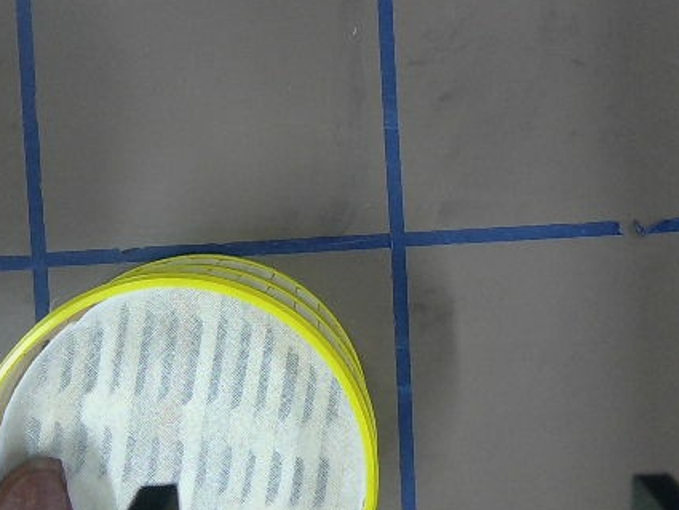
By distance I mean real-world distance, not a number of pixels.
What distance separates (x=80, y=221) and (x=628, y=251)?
37.6 cm

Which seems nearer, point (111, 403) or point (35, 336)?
point (35, 336)

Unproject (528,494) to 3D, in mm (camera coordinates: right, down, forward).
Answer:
(132, 168, 523)

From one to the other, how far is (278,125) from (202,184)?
0.066m

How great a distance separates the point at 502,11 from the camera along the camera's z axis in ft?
1.613

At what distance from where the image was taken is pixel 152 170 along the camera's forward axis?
1.641ft

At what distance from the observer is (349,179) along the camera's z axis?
502 mm

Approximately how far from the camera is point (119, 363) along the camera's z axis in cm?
42.5

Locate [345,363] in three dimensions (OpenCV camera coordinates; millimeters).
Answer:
(3, 58, 399)

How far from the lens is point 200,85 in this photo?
49.5cm

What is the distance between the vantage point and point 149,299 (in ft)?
1.377

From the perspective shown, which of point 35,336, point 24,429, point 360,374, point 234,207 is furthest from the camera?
point 234,207

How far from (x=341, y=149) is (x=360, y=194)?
0.109 feet

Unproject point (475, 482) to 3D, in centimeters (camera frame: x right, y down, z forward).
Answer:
(9.5, 15.8, 52.2)

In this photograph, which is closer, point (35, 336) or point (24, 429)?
point (35, 336)

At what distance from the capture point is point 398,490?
52.3 centimetres

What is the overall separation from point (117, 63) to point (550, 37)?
293 millimetres

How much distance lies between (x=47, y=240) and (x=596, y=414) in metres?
0.397

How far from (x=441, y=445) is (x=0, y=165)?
1.171ft

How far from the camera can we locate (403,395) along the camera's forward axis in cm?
51.6

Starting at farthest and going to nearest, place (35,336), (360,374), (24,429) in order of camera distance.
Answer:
(360,374) > (24,429) > (35,336)

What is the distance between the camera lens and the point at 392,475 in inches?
20.54
